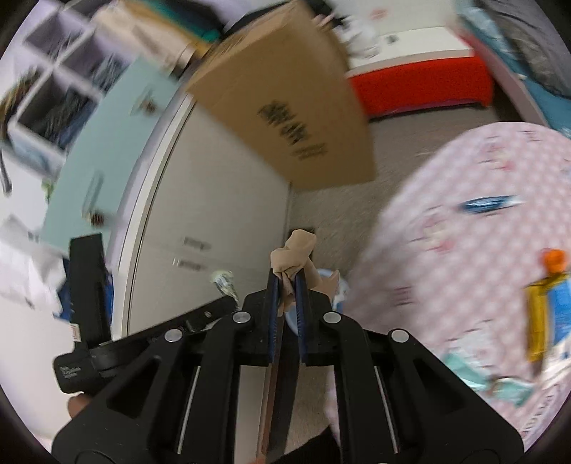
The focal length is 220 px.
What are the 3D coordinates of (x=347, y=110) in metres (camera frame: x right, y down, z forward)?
(0.201, -0.365, 0.655)

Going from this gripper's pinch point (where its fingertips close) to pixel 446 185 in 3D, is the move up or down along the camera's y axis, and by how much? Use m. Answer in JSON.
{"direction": "up", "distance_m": 0.077}

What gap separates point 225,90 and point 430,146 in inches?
38.22

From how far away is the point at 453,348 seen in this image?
0.148 metres

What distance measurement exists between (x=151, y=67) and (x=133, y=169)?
0.422m

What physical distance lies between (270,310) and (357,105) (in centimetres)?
96.3

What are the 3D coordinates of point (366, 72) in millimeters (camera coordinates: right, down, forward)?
(374, -690, 816)

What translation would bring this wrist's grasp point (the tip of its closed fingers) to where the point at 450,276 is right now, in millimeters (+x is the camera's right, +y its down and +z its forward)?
(171, 23, 51)

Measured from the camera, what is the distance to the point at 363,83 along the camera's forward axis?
84.9cm

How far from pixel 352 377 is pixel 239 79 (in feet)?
2.331

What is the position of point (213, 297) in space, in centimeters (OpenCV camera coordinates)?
(-25.6, 27.4, 70.9)

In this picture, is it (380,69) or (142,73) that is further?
(380,69)

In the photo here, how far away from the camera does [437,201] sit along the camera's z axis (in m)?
0.213

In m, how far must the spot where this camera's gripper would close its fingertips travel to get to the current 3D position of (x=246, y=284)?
0.782

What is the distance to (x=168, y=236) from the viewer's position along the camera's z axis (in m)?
0.588

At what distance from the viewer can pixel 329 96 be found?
61.1 centimetres

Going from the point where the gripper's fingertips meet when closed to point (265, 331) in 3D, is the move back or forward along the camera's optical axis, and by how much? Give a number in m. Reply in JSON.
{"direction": "back", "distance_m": 0.053}

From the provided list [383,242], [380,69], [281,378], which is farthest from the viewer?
[281,378]

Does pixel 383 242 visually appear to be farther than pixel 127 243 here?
No

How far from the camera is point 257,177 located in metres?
0.975

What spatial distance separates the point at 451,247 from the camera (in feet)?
0.619

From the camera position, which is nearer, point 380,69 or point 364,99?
point 380,69

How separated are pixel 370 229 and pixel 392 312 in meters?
0.799

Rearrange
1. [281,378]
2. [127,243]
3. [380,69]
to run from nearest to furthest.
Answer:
[127,243] < [380,69] < [281,378]

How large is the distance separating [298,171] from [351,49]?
68.9cm

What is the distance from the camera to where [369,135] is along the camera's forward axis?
100.1 cm

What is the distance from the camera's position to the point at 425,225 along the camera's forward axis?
21.4cm
